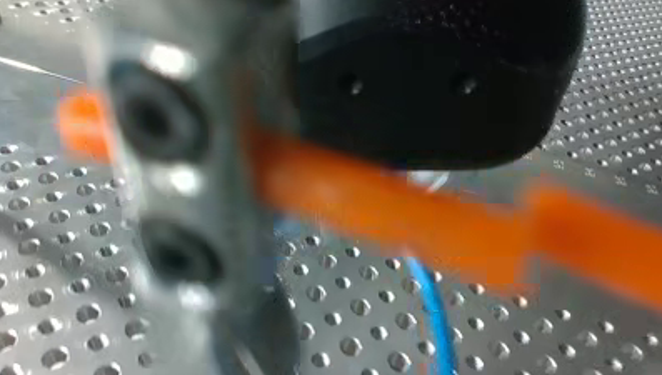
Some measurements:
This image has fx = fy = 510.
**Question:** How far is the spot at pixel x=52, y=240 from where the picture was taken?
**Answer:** about 8.7 inches

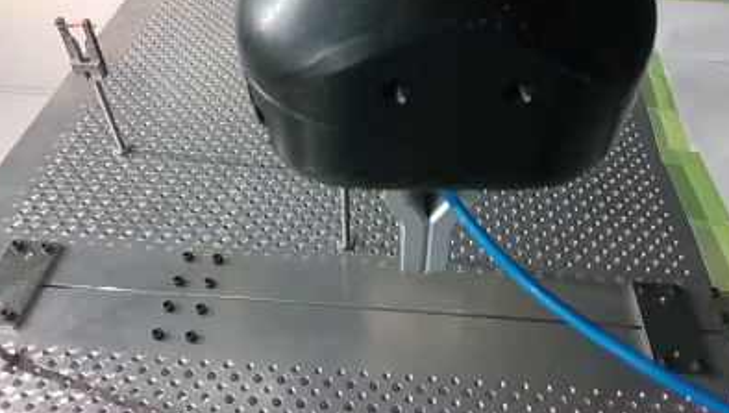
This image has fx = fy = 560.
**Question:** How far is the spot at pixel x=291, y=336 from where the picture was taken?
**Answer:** about 20.4 inches

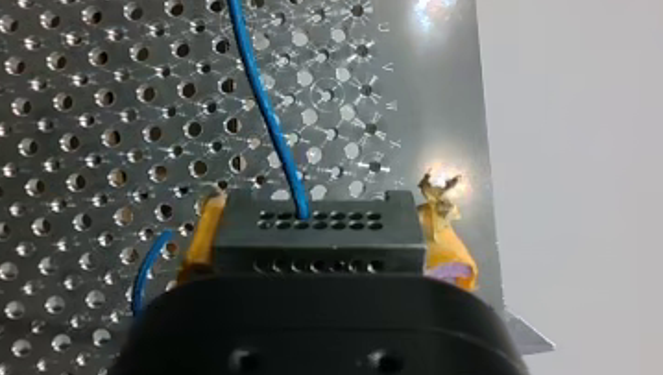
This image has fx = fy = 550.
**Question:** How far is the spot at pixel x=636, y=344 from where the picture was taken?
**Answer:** about 13.6 inches

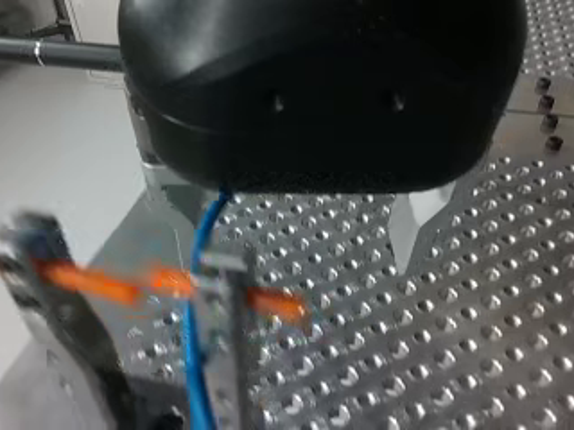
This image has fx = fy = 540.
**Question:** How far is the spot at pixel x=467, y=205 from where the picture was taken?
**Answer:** about 13.3 inches

